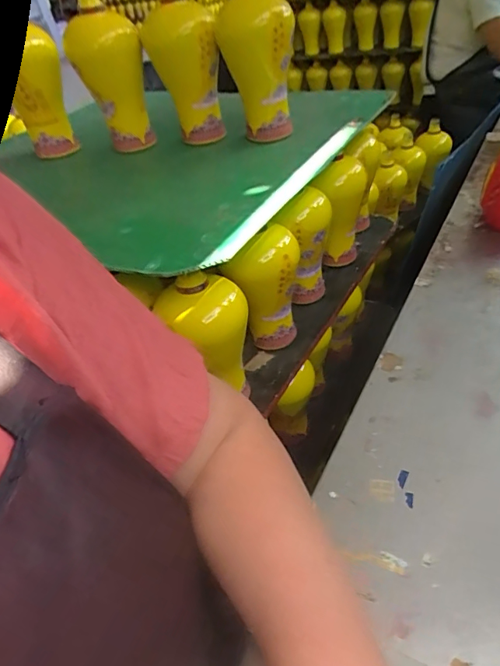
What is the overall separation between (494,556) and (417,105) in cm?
146.5

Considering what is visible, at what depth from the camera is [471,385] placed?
505mm

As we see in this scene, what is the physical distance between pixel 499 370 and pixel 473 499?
18.5cm

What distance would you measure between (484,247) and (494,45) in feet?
1.499

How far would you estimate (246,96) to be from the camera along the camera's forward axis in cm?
66.7

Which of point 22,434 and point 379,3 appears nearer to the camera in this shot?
point 22,434

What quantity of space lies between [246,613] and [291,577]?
33mm

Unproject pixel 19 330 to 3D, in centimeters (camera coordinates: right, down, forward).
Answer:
(-9.7, 0.0, 20.8)

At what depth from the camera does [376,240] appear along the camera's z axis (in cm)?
88.0

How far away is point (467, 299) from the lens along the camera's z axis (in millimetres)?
620

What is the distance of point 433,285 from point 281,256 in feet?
0.729

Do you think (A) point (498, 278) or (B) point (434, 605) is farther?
(A) point (498, 278)

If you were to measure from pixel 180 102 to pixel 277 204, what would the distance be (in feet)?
0.816

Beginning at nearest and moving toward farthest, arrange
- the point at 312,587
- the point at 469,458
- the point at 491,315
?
1. the point at 312,587
2. the point at 469,458
3. the point at 491,315

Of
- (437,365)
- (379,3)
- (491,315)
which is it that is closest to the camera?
(437,365)

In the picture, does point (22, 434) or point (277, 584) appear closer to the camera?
point (22, 434)

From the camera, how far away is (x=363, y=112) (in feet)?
2.404

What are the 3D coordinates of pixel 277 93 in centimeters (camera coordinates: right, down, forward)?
(3.8, -30.6, 63.7)

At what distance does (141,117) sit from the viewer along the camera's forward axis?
727 millimetres

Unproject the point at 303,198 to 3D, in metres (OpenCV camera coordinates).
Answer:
(0.076, -0.184, 0.670)

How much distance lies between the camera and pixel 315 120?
0.710 meters

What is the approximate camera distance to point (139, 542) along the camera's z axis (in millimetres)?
242

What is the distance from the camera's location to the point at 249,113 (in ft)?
2.226
